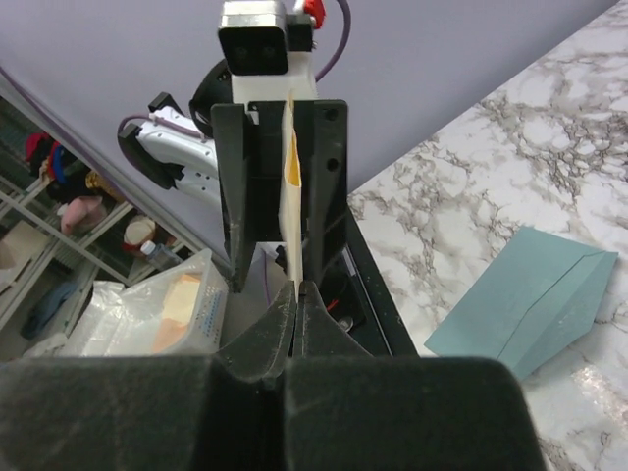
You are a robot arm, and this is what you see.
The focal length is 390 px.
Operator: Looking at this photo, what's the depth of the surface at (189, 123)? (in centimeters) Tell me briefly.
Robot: The depth is 49.7 cm.
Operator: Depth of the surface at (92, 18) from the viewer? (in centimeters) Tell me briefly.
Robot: Maybe 61.2 cm.
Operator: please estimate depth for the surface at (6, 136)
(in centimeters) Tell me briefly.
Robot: That's 214.6 cm.
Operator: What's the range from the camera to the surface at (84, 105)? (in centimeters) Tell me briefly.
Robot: It's about 68.5 cm away.
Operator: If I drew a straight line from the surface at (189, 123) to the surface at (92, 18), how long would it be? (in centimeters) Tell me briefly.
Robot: Somewhere around 30.6 cm.
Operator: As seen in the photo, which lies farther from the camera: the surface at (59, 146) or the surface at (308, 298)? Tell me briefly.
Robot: That's the surface at (59, 146).
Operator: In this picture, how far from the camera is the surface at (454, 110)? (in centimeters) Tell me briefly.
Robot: 84.8 cm or so.
